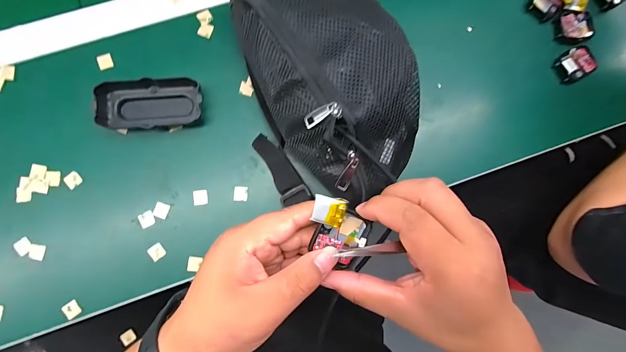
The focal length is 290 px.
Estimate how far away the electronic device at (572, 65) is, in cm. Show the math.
Endpoints: (556, 74), (592, 54)
Physical size: about 5.2 cm
Size in pixels = sqrt((592 - 556)^2 + (74 - 54)^2) = 41 px
Distance = focal length * physical size / size in pixels = 290 * 5.2 / 41 = 36.8 cm
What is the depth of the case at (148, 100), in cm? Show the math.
Endpoints: (94, 102), (202, 100)
Physical size: about 12.1 cm
Size in pixels = sqrt((202 - 94)^2 + (102 - 100)^2) = 108 px
Distance = focal length * physical size / size in pixels = 290 * 12.1 / 108 = 32.5 cm
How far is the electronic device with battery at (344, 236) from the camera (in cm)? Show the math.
Endpoints: (340, 198), (340, 269)
Physical size: about 5.0 cm
Size in pixels = 269 - 198 = 71 px
Distance = focal length * physical size / size in pixels = 290 * 5.0 / 71 = 20.4 cm
